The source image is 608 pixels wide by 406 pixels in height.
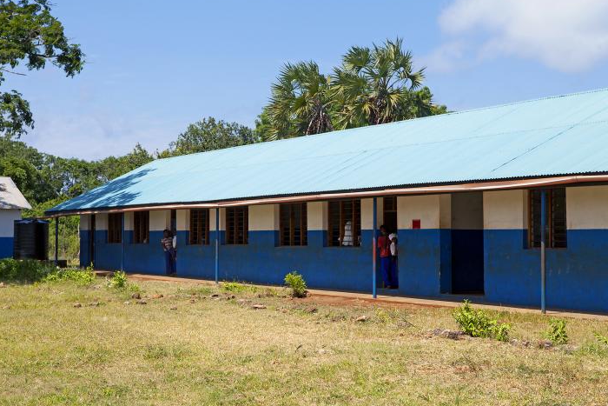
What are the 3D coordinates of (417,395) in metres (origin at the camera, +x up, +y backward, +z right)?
(-1.85, -8.02, 1.09)

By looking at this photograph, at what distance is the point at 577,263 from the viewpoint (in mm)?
15436

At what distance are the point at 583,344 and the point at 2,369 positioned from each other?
284 inches

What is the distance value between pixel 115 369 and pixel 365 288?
11.2m

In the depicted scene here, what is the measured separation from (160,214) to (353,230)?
370 inches

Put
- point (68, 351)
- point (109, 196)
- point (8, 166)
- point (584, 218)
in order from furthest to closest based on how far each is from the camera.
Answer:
point (8, 166) → point (109, 196) → point (584, 218) → point (68, 351)

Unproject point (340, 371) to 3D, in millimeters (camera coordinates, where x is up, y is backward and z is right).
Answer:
(-1864, -9197, 399)

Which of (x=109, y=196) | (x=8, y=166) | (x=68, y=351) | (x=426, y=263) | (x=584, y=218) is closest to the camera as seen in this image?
(x=68, y=351)

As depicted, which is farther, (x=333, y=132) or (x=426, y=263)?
(x=333, y=132)

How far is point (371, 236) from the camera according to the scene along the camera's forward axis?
19.9 metres

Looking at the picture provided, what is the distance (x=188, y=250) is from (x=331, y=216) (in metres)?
6.91

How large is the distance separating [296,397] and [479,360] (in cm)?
271

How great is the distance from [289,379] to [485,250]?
364 inches

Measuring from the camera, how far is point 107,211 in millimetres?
27556

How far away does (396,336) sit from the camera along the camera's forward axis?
1199 centimetres

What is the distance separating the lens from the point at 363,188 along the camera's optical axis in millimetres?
18236

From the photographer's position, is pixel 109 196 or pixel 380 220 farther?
pixel 109 196

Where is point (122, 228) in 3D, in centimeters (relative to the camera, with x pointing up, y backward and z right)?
(-90, -2976, -648)

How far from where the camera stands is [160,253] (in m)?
28.0

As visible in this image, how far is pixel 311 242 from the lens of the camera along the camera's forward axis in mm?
21704

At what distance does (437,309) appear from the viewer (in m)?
15.8

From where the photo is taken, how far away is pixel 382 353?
10361 mm

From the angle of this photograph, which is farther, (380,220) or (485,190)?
(380,220)
